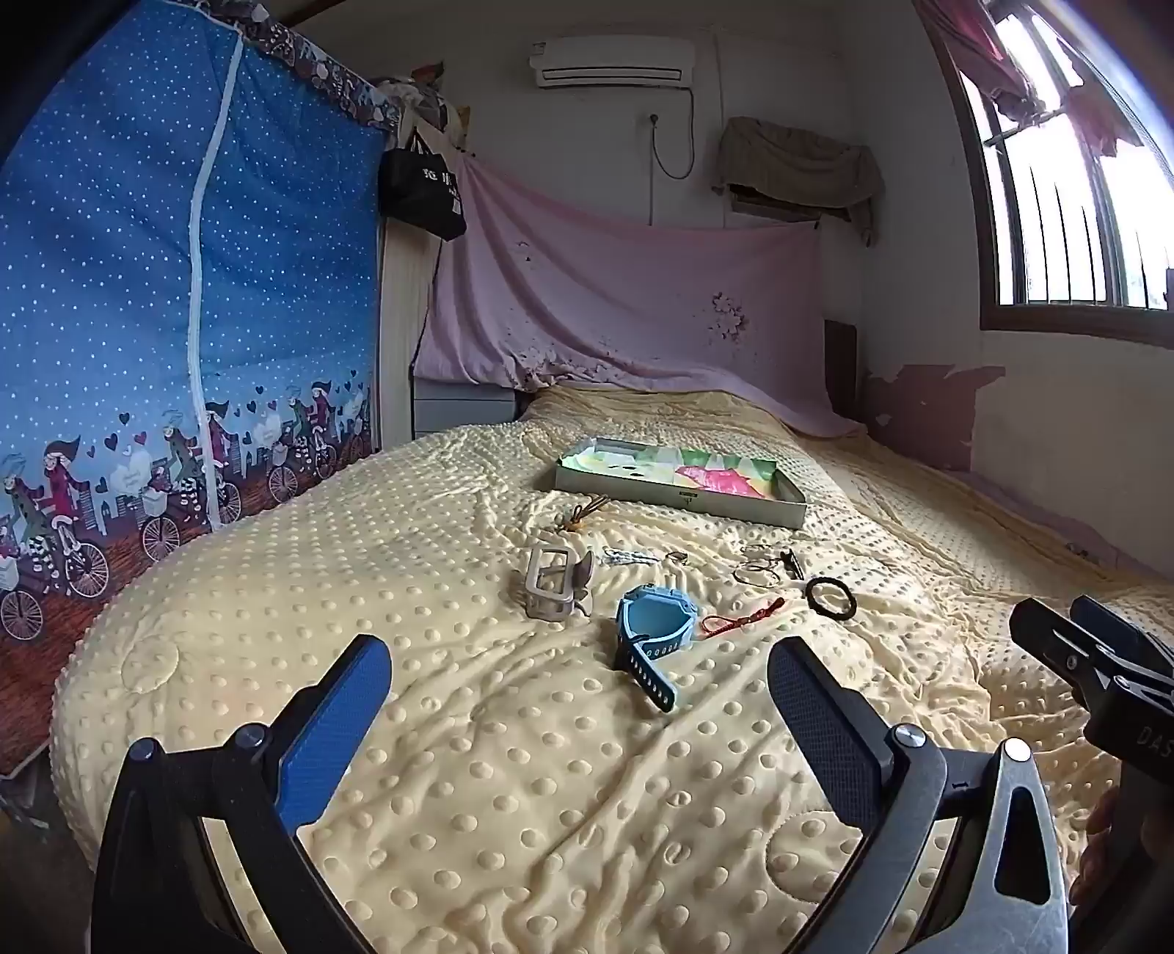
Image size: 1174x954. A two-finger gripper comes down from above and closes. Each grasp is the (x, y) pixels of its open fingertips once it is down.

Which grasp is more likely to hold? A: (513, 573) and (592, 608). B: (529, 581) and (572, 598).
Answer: A

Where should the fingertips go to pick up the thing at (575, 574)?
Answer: [[514, 583], [605, 589]]

